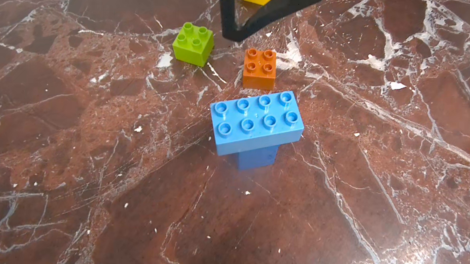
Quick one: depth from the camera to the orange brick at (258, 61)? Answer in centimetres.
26.8 centimetres.
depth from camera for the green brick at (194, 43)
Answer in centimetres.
27.0 centimetres.
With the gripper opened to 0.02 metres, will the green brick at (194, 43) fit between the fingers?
No.
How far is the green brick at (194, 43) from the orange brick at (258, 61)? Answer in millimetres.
67 millimetres.
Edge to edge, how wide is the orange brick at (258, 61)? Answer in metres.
0.030 metres.
